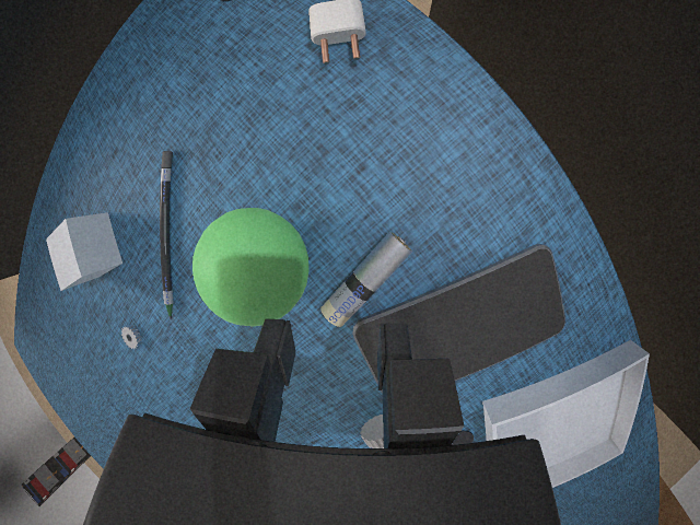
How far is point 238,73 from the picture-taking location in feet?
0.56

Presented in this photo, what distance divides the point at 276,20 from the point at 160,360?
0.991ft

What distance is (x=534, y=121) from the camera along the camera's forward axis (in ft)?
2.14

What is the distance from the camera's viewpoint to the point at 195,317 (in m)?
0.21

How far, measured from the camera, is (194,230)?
0.20 meters

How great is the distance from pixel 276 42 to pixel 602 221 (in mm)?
928

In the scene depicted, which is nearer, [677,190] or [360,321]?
[360,321]

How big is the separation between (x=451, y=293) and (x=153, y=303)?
0.777ft

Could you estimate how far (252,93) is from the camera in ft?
0.57

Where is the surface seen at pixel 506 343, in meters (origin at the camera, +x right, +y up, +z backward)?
(0.107, -0.056, -0.180)

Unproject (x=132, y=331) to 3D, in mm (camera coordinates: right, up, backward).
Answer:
(-202, -64, -221)

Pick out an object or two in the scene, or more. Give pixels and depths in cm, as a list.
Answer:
- charger [337,25]: 14.1 cm
- gear [131,336]: 22.3 cm
- phone [477,315]: 17.8 cm
- pen [165,230]: 19.5 cm
- coin [464,438]: 20.8 cm
- tray [578,419]: 19.2 cm

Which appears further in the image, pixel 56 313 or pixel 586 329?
pixel 56 313

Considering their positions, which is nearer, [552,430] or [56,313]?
[552,430]

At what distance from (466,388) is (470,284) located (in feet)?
0.28

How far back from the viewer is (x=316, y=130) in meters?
0.17

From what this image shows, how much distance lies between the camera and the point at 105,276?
222 mm

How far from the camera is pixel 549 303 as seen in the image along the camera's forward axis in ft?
0.56
